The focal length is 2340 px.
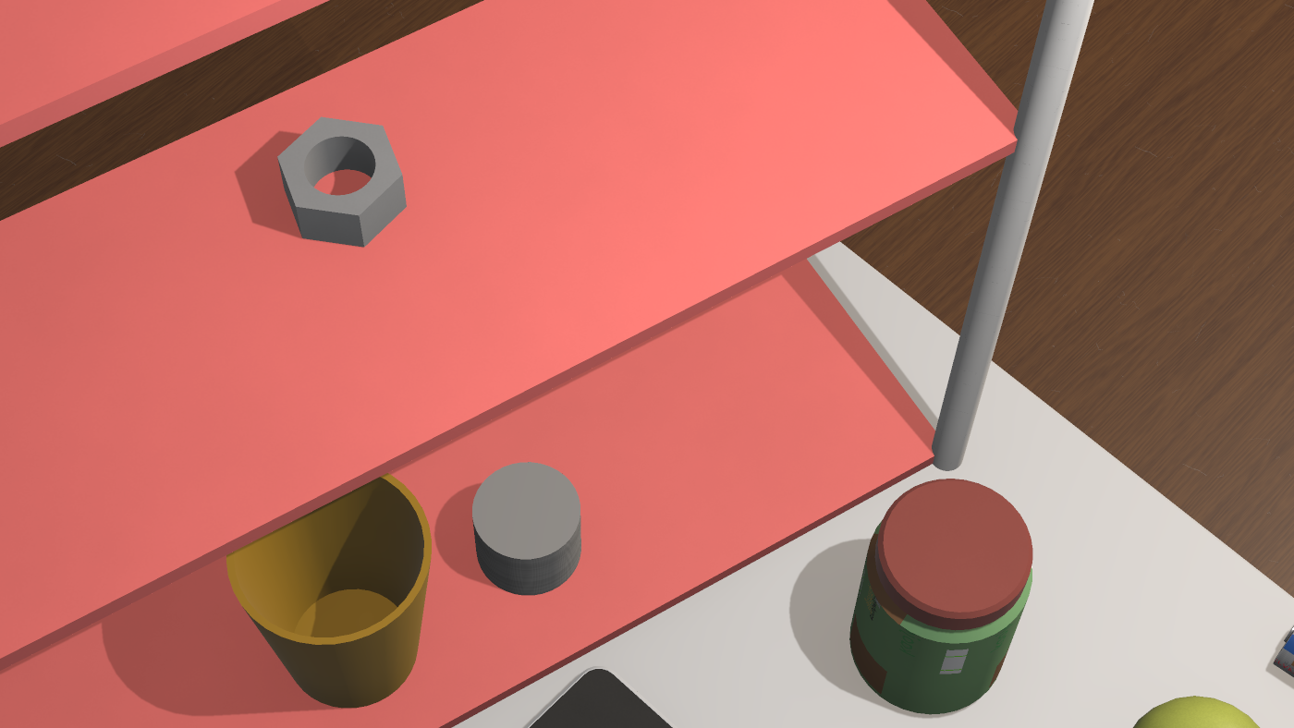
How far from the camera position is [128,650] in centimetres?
101.0

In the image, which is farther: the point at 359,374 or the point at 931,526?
the point at 931,526

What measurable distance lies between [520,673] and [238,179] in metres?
0.278

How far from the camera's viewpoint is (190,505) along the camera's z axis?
0.771 metres

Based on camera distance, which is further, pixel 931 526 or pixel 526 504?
pixel 526 504

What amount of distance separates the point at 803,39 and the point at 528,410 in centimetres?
27.1

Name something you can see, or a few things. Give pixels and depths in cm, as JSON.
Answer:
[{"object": "cup", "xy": [342, 592], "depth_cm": 102.1}, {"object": "jar", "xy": [941, 596], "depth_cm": 92.4}]

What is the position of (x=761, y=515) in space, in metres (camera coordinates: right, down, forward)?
(0.051, 0.068, 1.047)

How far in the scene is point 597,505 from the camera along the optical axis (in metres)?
1.048

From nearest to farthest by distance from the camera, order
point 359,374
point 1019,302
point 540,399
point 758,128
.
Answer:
point 359,374
point 758,128
point 540,399
point 1019,302

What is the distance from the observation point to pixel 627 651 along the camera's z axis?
3.351 ft

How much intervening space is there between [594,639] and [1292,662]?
299mm

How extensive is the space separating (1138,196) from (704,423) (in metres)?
0.902

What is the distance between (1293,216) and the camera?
187.0 cm

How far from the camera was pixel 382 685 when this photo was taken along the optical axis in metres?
0.981

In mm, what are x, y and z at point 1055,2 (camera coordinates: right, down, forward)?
(136, -120, 780)

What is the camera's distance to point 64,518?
2.519 feet

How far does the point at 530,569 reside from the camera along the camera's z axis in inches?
39.46
